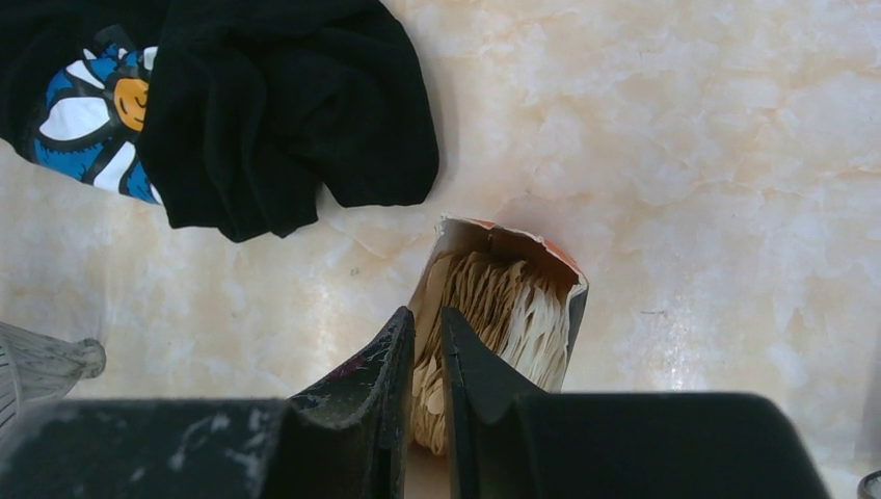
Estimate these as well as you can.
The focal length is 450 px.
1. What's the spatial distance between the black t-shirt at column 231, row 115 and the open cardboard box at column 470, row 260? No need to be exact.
16 centimeters
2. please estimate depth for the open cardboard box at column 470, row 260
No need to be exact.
16 centimeters
